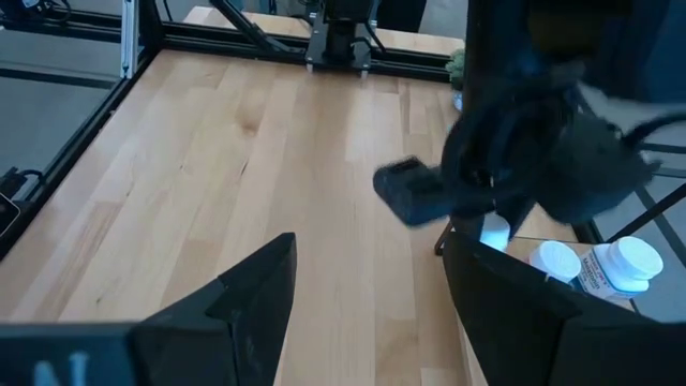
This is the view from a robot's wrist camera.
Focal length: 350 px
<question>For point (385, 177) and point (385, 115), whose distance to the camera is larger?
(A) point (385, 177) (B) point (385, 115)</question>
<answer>B</answer>
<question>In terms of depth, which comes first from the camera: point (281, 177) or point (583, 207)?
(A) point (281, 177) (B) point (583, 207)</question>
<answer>B</answer>
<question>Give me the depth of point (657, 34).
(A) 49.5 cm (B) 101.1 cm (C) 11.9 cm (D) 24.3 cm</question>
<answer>C</answer>
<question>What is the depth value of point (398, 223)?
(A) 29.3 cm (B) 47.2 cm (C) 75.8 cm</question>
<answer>B</answer>
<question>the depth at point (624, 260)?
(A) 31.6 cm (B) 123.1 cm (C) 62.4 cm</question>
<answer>A</answer>
